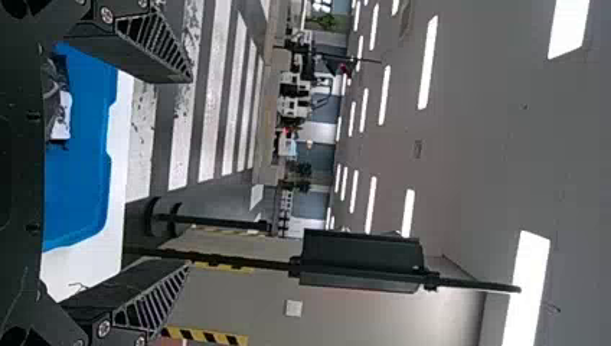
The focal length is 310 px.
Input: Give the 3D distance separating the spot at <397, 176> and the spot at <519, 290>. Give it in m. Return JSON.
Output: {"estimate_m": 3.495}
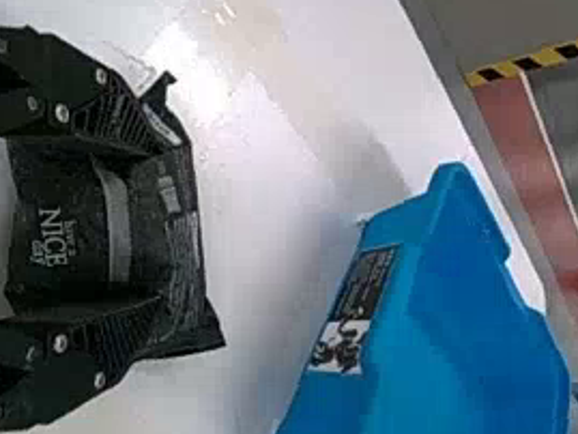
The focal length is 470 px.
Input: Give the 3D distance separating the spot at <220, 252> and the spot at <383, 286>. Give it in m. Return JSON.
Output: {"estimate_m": 0.096}
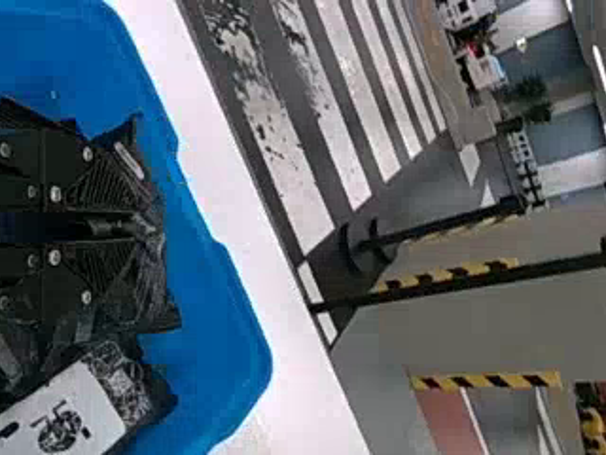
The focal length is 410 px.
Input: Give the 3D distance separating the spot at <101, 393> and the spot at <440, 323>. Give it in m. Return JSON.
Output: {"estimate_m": 2.389}
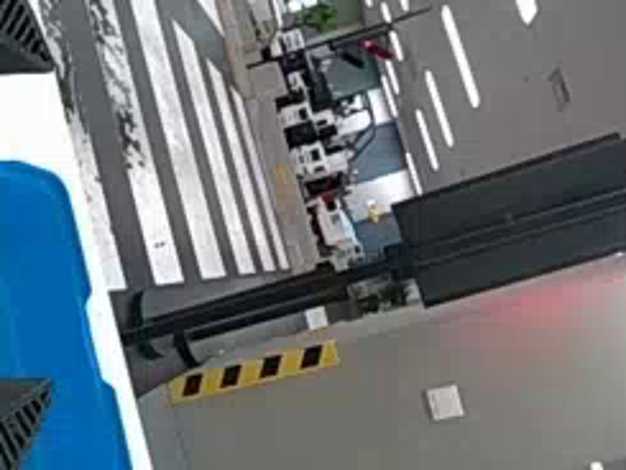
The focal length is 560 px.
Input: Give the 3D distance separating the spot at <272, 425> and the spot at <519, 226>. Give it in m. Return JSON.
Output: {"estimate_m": 1.392}
